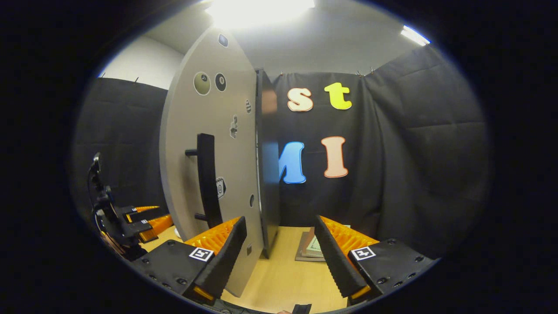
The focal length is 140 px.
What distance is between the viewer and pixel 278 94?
35.99 inches

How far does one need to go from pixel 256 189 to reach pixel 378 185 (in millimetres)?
736

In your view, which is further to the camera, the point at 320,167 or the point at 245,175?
the point at 320,167

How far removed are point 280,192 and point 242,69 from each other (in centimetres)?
78.1

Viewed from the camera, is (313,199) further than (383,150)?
Yes

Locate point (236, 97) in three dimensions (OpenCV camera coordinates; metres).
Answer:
(-0.103, -0.167, 0.286)

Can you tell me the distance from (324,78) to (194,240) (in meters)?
1.201

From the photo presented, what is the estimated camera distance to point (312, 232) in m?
0.629

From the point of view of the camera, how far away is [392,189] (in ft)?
1.829

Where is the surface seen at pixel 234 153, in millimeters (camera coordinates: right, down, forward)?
(-100, -16, 291)

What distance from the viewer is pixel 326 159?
2.737 feet

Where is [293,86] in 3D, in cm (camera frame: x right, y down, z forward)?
(10.6, -63.4, 90.3)

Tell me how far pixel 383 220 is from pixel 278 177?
695 mm

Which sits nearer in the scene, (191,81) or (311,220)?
(191,81)

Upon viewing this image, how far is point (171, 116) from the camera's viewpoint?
0.116 m

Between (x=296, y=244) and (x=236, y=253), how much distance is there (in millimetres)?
674

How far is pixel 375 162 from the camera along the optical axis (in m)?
0.711

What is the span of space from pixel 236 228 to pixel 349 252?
10.4 centimetres

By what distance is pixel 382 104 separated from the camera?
0.630m

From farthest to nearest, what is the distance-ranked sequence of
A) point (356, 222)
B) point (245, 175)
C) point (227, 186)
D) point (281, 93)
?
point (281, 93) > point (356, 222) > point (245, 175) > point (227, 186)

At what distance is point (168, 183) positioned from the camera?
0.116 meters

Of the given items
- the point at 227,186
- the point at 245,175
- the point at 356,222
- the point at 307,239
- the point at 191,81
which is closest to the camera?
the point at 191,81

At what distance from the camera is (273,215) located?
576mm
